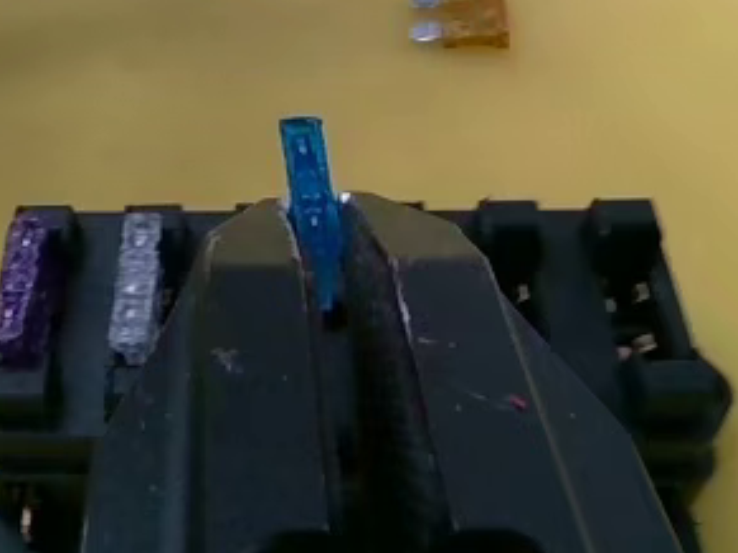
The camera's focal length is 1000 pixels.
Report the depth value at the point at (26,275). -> ~4.9 inches.
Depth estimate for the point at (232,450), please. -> ~2.5 inches.
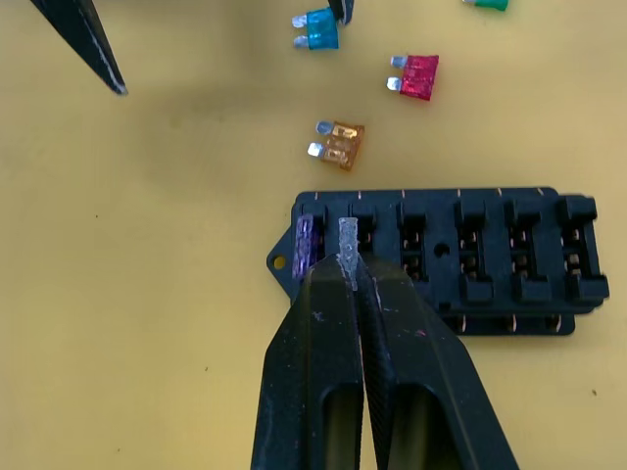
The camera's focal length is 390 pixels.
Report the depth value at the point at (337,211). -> ~5.1 inches.
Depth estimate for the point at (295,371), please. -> ~2.4 inches.
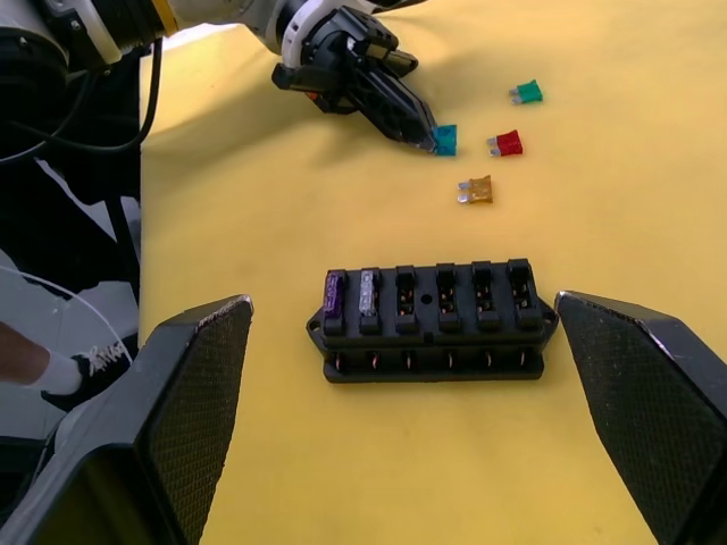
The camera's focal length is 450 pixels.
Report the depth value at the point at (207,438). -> ~3.0 inches.
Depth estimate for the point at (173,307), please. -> ~9.5 inches.
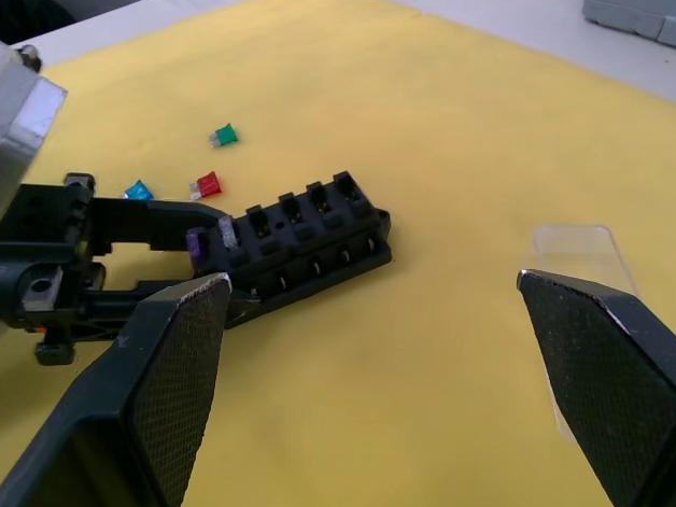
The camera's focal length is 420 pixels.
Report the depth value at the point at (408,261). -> ~8.2 inches.
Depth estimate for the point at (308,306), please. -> ~7.7 inches.
